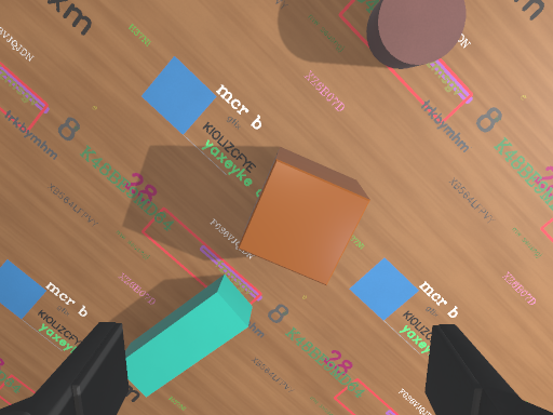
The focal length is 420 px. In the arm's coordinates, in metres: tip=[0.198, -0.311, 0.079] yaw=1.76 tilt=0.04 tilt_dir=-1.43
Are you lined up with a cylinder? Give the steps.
Cylinder: pixel (414, 30)
Spot straight below the gripper: (285, 247)
Offset right in the image ≈ 0.059 m
Offset up in the image ≈ 0.103 m
Image right, in the arm's axes = (cos(yaw), sin(yaw)) = (cos(1.76), sin(1.76)) = (-0.188, 0.982)
Image up, in the arm's axes = (-sin(yaw), cos(yaw)) = (-0.982, -0.188)
Move = offset right * image right + offset up * image up = 0.059 * (-0.188, 0.982) + 0.103 * (-0.982, -0.188) = (-0.112, 0.039) m
Target = tip + move = (0.198, -0.311) + (-0.112, 0.039) = (0.086, -0.272) m
Distance to move = sqrt((-0.112)^2 + 0.039^2) = 0.119 m
Lined up (within 0.02 m)? 0.119 >= 0.02, so no
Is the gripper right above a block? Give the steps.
Block: pixel (304, 216)
Spot straight below the gripper: (285, 247)
Offset right in the image ≈ 0.009 m
Offset up in the image ≈ 0.016 m
Image right, in the arm's axes = (cos(yaw), sin(yaw)) = (cos(1.76), sin(1.76)) = (-0.188, 0.982)
Image up, in the arm's axes = (-sin(yaw), cos(yaw)) = (-0.982, -0.188)
Move = offset right * image right + offset up * image up = 0.009 * (-0.188, 0.982) + 0.016 * (-0.982, -0.188) = (-0.017, 0.006) m
Target = tip + move = (0.198, -0.311) + (-0.017, 0.006) = (0.181, -0.305) m
Distance to move = sqrt((-0.017)^2 + 0.006^2) = 0.018 m
Lined up (within 0.02 m)? 0.018 < 0.02, so yes
